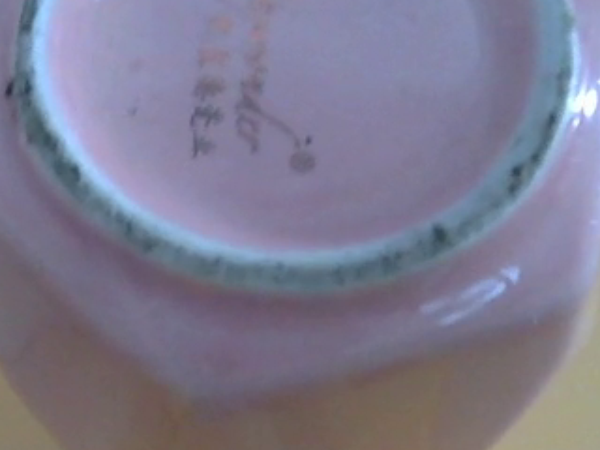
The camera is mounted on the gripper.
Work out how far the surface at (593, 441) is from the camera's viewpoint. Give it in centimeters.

16.2cm.

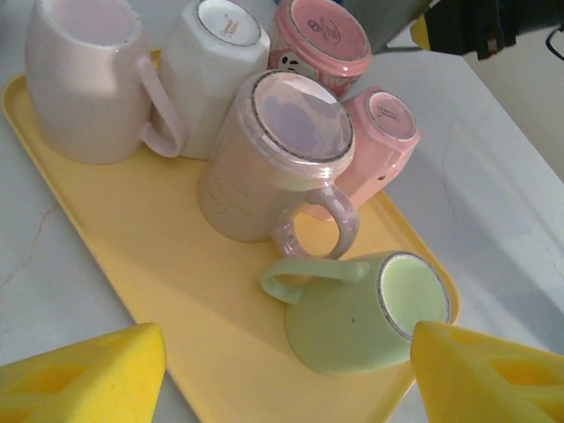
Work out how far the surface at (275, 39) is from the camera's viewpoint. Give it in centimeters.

26.2cm.

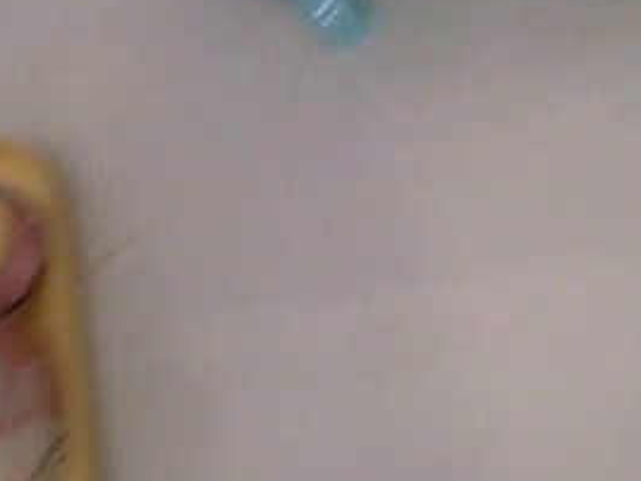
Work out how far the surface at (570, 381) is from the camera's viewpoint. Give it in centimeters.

28.1cm.

